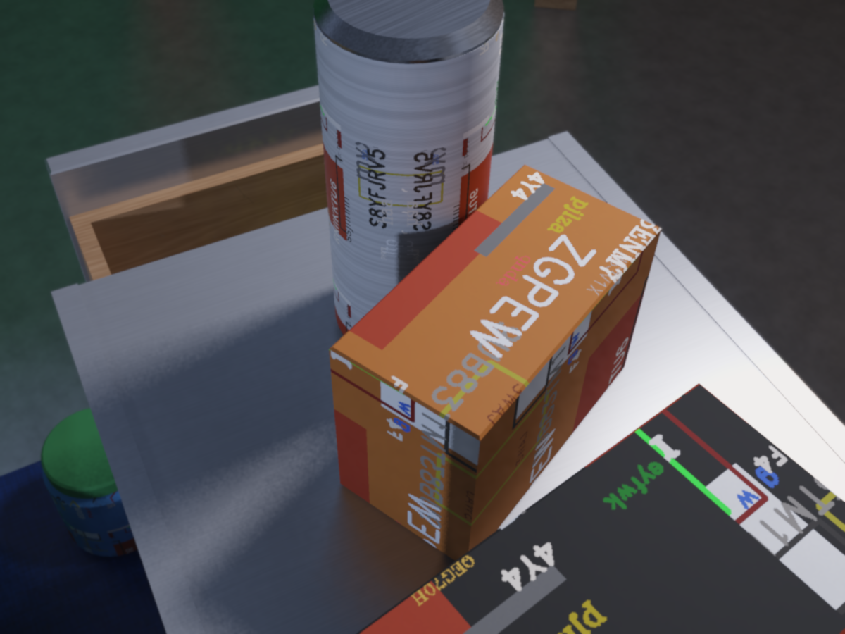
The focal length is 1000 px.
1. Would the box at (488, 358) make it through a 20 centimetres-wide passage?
Yep.
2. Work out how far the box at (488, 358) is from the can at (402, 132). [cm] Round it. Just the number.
7
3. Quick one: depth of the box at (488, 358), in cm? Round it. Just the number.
27
